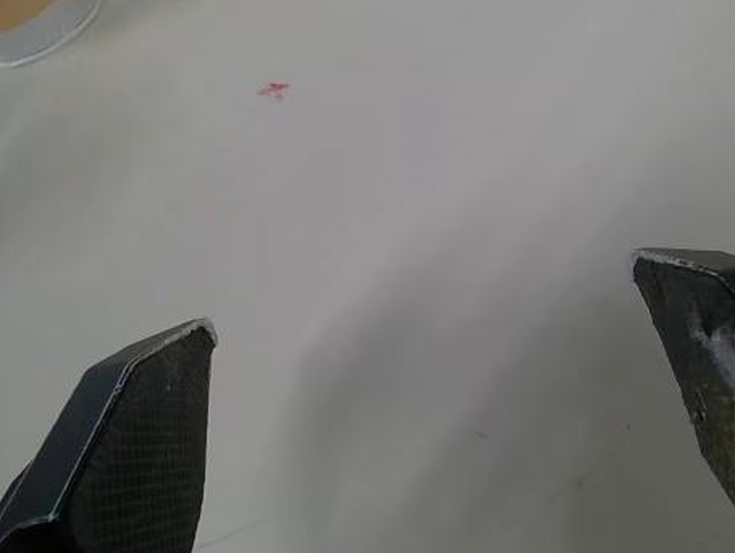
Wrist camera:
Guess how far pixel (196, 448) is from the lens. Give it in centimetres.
~9.1 cm.
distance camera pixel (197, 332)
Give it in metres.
~0.100 m.
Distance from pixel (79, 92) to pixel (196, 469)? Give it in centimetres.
~22.5 cm.
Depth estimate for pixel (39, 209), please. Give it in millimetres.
~225 mm.
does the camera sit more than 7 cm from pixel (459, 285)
Yes.
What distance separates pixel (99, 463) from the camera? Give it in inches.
~2.6 in.
